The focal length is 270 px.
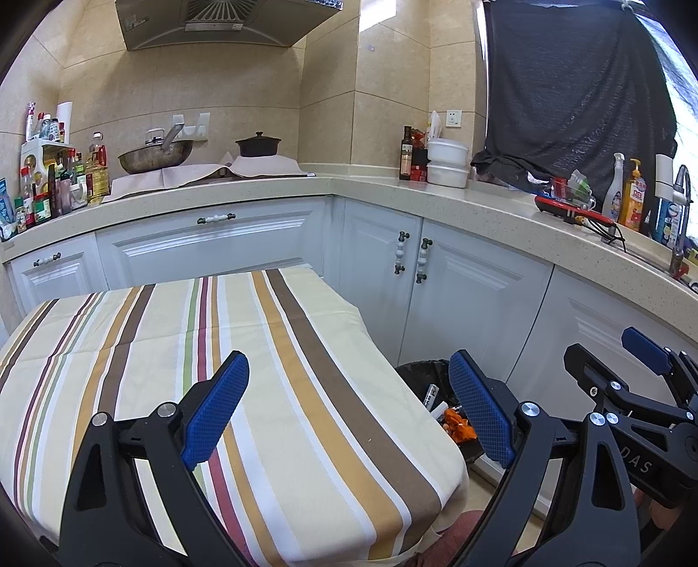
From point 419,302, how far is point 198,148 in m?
1.169

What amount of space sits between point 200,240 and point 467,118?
115.5 centimetres

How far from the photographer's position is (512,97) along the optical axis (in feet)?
2.650

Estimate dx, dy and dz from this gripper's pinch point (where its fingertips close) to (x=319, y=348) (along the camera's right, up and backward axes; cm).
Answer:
(-4.0, -5.2, -21.4)

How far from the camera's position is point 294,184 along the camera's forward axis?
0.801 metres

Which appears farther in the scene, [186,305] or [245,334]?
[186,305]

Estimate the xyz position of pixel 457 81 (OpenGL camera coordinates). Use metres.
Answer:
(0.492, 0.922, -0.911)

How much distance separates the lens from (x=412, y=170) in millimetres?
1045

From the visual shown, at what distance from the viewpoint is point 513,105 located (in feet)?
2.693

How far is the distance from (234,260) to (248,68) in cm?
101.9

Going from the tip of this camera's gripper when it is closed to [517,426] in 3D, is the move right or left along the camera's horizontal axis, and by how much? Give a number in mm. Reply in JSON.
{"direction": "right", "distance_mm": 54}

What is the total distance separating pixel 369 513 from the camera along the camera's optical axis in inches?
5.97

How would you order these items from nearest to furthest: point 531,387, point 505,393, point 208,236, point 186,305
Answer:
1. point 505,393
2. point 186,305
3. point 531,387
4. point 208,236

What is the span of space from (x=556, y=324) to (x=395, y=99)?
41.83 inches

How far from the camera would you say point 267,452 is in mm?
199

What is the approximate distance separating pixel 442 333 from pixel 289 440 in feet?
1.753

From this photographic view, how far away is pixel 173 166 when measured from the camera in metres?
0.732

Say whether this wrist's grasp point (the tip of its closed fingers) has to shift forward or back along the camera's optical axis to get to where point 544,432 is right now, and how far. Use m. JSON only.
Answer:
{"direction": "back", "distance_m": 0.074}

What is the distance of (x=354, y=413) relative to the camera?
0.251 metres

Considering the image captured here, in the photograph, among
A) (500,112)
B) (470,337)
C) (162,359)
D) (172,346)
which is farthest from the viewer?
(500,112)

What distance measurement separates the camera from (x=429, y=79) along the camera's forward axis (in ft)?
3.337

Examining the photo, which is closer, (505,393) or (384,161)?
(505,393)

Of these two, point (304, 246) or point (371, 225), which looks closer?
point (371, 225)

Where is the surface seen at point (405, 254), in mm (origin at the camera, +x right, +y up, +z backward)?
(146, 72, -707)

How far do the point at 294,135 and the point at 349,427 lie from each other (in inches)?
55.84

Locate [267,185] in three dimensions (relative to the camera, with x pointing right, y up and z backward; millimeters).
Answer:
(-249, 290, -750)

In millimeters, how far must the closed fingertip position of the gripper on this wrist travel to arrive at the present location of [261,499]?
158
